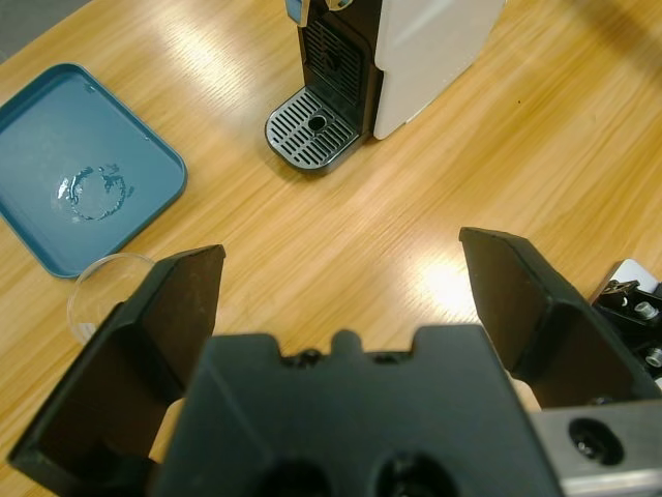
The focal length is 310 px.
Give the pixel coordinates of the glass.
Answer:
(104, 295)

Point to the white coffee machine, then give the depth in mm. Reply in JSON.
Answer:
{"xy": [429, 53], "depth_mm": 268}

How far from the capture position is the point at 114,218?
316 millimetres

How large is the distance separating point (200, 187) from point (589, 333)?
1.136 feet

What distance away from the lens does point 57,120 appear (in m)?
0.340

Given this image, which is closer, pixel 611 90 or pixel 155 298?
pixel 155 298

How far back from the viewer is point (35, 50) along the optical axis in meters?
0.366

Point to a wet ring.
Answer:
(94, 191)

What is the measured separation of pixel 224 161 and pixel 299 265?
14.5 cm

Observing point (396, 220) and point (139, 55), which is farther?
point (139, 55)

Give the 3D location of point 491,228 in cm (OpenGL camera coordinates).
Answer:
(16.4, 4.3, -32.6)

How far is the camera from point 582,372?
69 mm

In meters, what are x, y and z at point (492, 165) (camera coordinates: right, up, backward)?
(0.173, 0.115, -0.343)

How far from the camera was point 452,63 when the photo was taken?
0.323 metres

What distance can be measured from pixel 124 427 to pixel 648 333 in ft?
1.237

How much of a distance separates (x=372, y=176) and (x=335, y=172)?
0.041m

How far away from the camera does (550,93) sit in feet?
1.204

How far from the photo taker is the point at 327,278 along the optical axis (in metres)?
0.311

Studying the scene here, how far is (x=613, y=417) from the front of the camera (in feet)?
0.155

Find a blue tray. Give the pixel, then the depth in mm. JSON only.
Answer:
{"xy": [41, 124], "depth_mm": 338}
